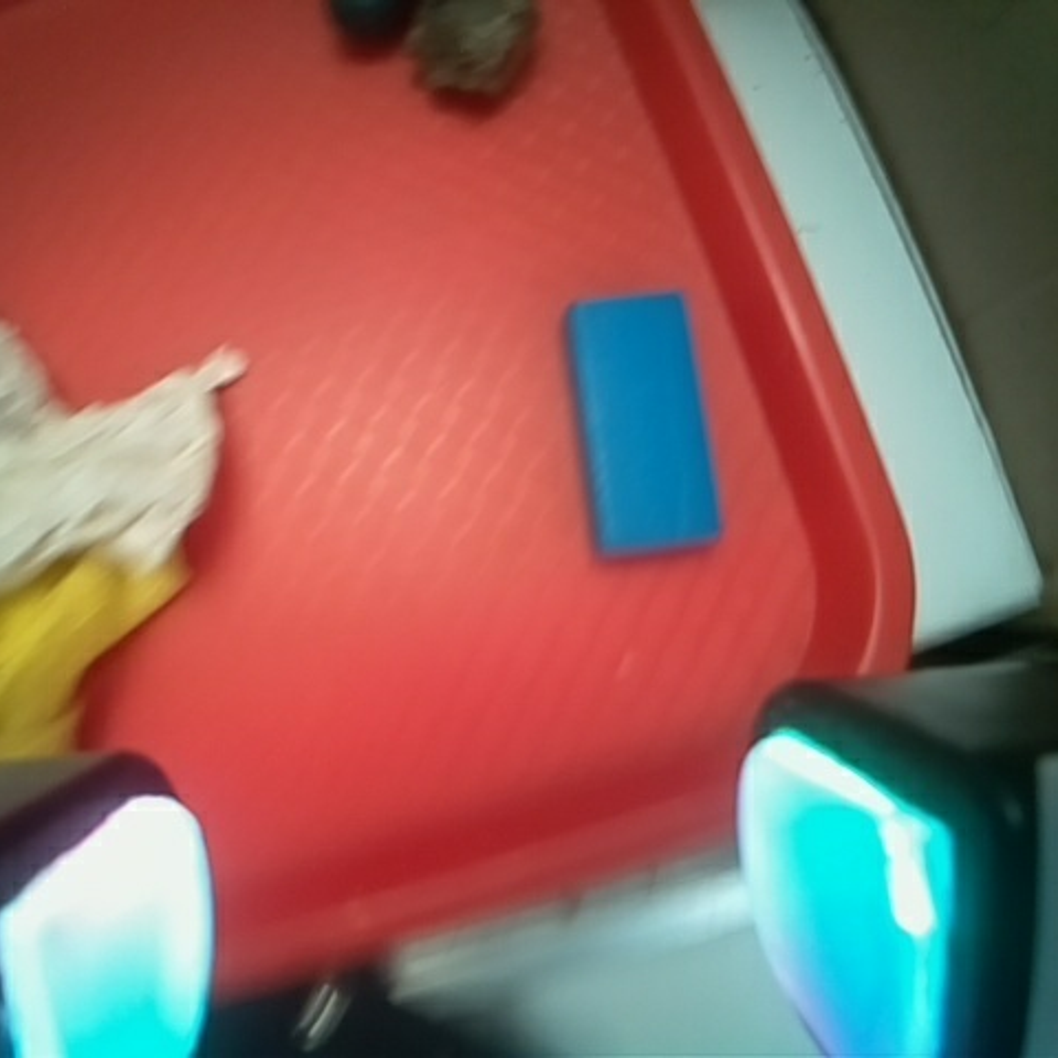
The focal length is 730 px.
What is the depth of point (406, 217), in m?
0.20
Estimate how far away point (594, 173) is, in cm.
20.6
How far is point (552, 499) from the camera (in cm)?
19.5
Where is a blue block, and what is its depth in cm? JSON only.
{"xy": [631, 342], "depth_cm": 19.1}
